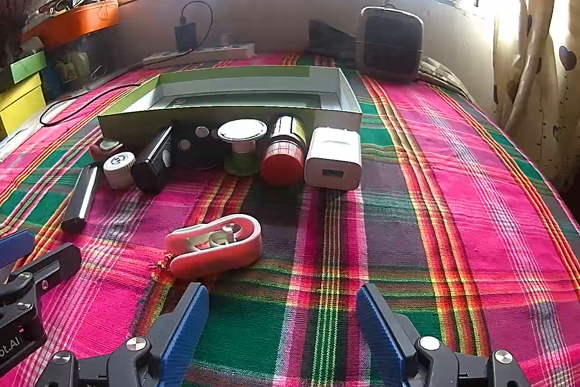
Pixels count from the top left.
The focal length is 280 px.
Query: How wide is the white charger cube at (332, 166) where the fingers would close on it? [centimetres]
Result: 3.1 cm
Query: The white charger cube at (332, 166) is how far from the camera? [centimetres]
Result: 15.3 cm
